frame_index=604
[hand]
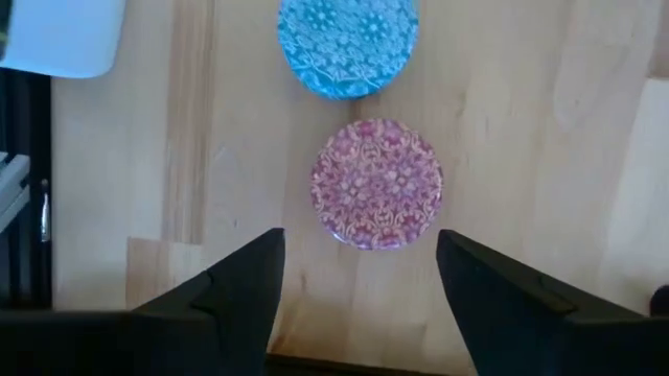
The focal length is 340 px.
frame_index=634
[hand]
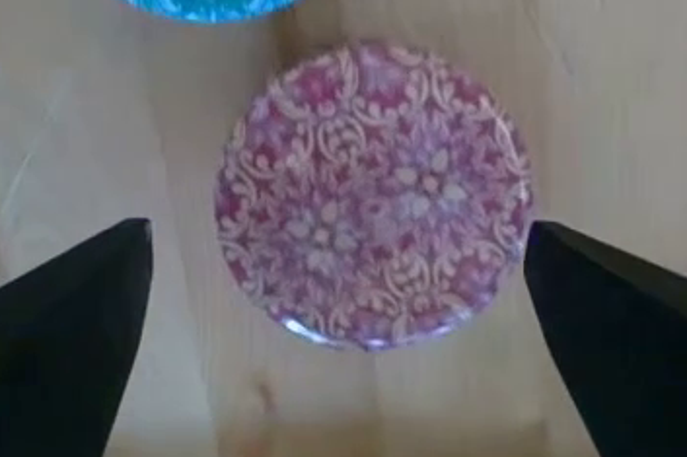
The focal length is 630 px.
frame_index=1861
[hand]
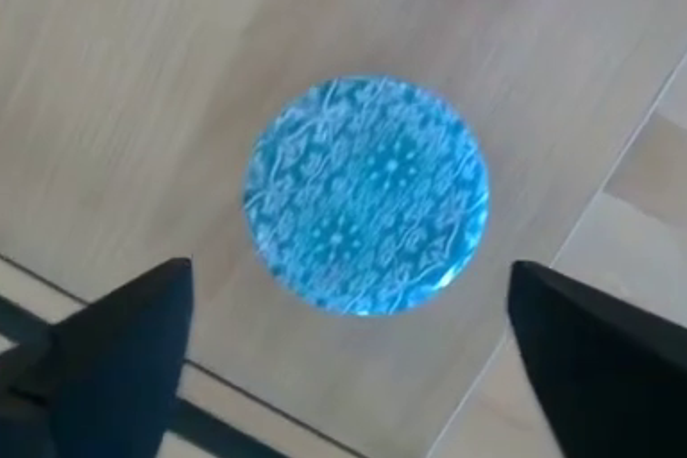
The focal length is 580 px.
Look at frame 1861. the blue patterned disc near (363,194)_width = 6.1 centimeters
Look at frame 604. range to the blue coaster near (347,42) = 14.3 centimeters
